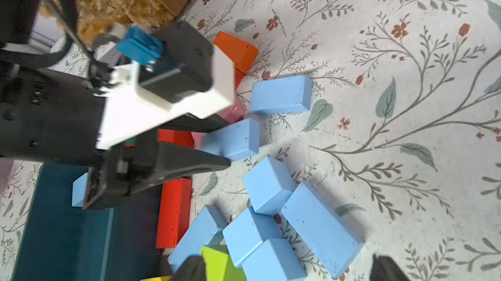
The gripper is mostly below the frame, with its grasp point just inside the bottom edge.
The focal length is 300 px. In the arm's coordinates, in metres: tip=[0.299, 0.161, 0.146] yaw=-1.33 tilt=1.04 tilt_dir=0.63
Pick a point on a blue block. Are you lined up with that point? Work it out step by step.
Blue block: pixel (275, 274)
Spot straight below the gripper: (401, 270)
Offset right in the image: about -0.078 m
Offset up in the image: about -0.003 m
Image right, in the arm's axes = (cos(yaw), sin(yaw)) = (cos(-1.33), sin(-1.33)) = (0.238, -0.971)
Image up, in the arm's axes = (-sin(yaw), cos(yaw)) = (0.971, 0.238)
Move = offset right * image right + offset up * image up = -0.078 * (0.238, -0.971) + (-0.003) * (0.971, 0.238) = (-0.021, 0.075) m
New position = tip + move = (0.299, 0.161) + (-0.021, 0.075) = (0.278, 0.236) m
Distance to move = sqrt((-0.021)^2 + 0.075^2) = 0.078 m
Lined up (within 0.02 m)? 0.078 >= 0.02, so no
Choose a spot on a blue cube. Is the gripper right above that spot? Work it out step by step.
Blue cube: pixel (251, 227)
Spot straight below the gripper: (401, 270)
Offset right in the image: about -0.100 m
Offset up in the image: about 0.026 m
Image right, in the arm's axes = (cos(yaw), sin(yaw)) = (cos(-1.33), sin(-1.33)) = (0.238, -0.971)
Image up, in the arm's axes = (-sin(yaw), cos(yaw)) = (0.971, 0.238)
Move = offset right * image right + offset up * image up = -0.100 * (0.238, -0.971) + 0.026 * (0.971, 0.238) = (0.001, 0.103) m
New position = tip + move = (0.299, 0.161) + (0.001, 0.103) = (0.300, 0.264) m
Distance to move = sqrt(0.001^2 + 0.103^2) = 0.103 m
Lined up (within 0.02 m)? 0.103 >= 0.02, so no
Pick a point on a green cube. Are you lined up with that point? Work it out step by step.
Green cube: pixel (224, 278)
Spot straight below the gripper: (401, 270)
Offset right in the image: about -0.125 m
Offset up in the image: about -0.007 m
Image right, in the arm's axes = (cos(yaw), sin(yaw)) = (cos(-1.33), sin(-1.33)) = (0.238, -0.971)
Image up, in the arm's axes = (-sin(yaw), cos(yaw)) = (0.971, 0.238)
Move = offset right * image right + offset up * image up = -0.125 * (0.238, -0.971) + (-0.007) * (0.971, 0.238) = (-0.037, 0.120) m
New position = tip + move = (0.299, 0.161) + (-0.037, 0.120) = (0.262, 0.281) m
Distance to move = sqrt((-0.037)^2 + 0.120^2) = 0.126 m
Lined up (within 0.02 m)? 0.126 >= 0.02, so no
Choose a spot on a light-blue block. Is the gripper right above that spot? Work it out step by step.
Light-blue block: pixel (326, 233)
Spot straight below the gripper: (401, 270)
Offset right in the image: about -0.045 m
Offset up in the image: about 0.021 m
Image right, in the arm's axes = (cos(yaw), sin(yaw)) = (cos(-1.33), sin(-1.33)) = (0.238, -0.971)
Image up, in the arm's axes = (-sin(yaw), cos(yaw)) = (0.971, 0.238)
Move = offset right * image right + offset up * image up = -0.045 * (0.238, -0.971) + 0.021 * (0.971, 0.238) = (0.010, 0.049) m
New position = tip + move = (0.299, 0.161) + (0.010, 0.049) = (0.309, 0.210) m
Distance to move = sqrt(0.010^2 + 0.049^2) = 0.050 m
Lined up (within 0.02 m)? 0.050 >= 0.02, so no
